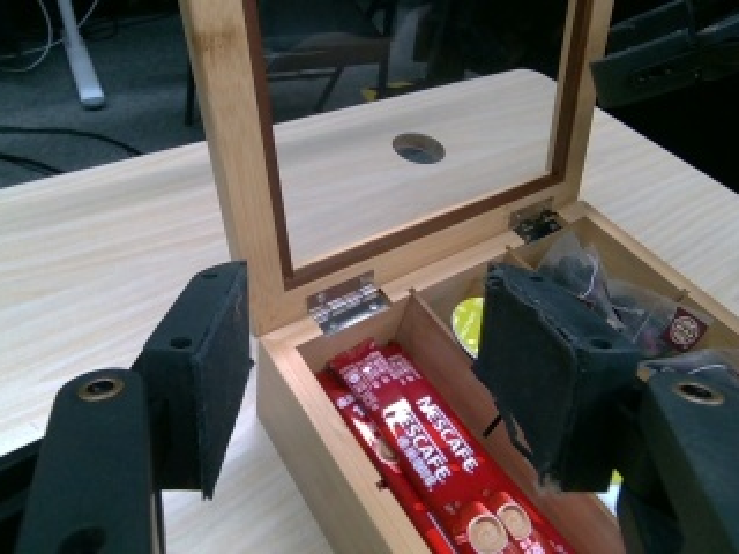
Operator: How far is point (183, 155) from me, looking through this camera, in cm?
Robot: 41.0 centimetres
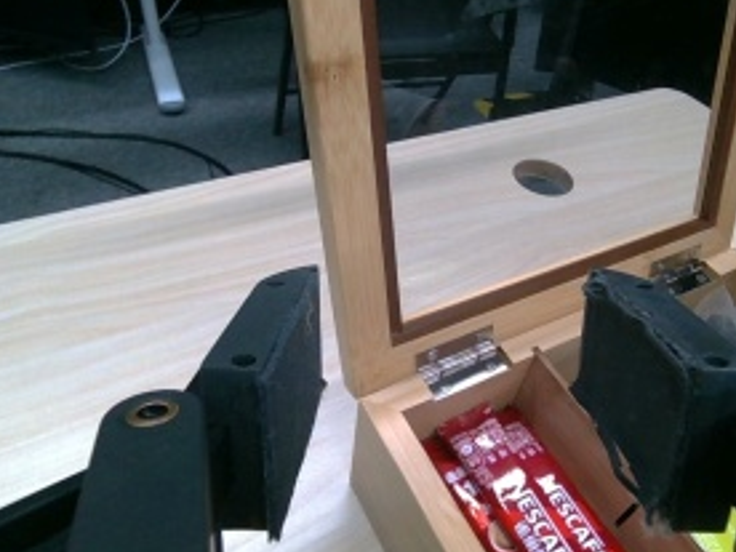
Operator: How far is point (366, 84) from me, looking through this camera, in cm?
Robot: 18.1 centimetres
